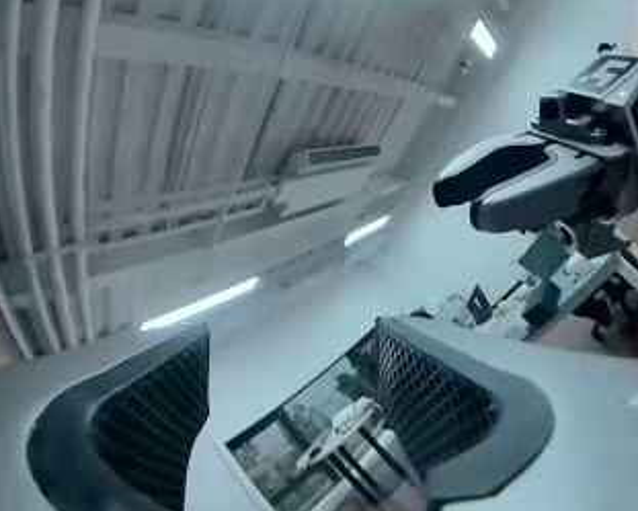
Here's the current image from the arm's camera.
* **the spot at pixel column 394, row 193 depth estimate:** 505 centimetres.
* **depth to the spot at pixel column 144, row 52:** 105 centimetres.
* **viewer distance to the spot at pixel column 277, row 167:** 290 centimetres.
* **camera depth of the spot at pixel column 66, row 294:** 167 centimetres.
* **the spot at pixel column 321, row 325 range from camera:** 453 centimetres.
